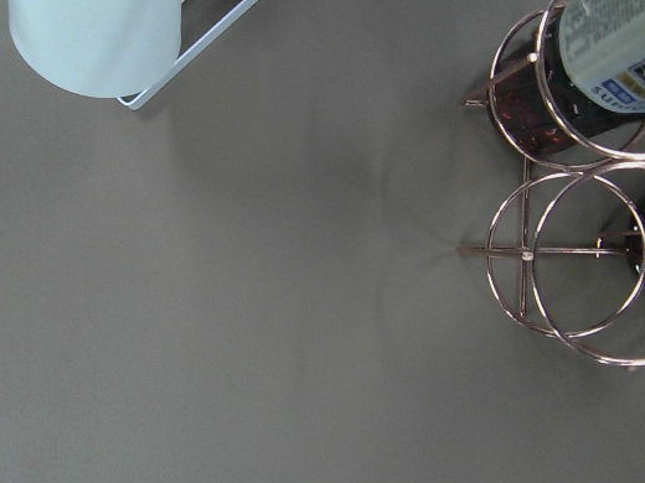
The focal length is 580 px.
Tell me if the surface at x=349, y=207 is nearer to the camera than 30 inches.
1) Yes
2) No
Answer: 1
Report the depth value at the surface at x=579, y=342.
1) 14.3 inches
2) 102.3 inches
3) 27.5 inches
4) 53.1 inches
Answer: 1
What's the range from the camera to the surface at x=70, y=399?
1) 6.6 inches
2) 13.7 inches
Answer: 2
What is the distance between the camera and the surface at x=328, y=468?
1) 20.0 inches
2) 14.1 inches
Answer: 2
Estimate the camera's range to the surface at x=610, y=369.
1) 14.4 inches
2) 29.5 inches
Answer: 1
